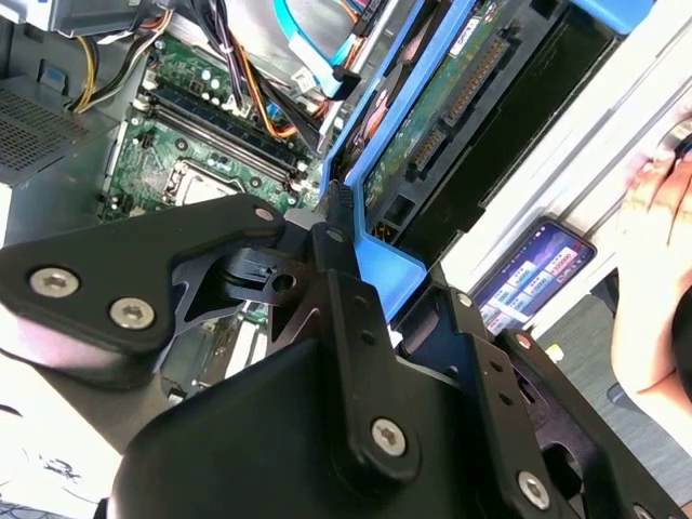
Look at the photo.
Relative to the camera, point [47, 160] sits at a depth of 30.5 cm.
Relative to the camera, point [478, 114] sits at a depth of 11.3 cm.
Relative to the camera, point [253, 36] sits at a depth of 36.2 cm.
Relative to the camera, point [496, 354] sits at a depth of 9.8 cm.
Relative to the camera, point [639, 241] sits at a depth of 41.8 cm.
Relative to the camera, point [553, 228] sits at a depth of 44.2 cm.
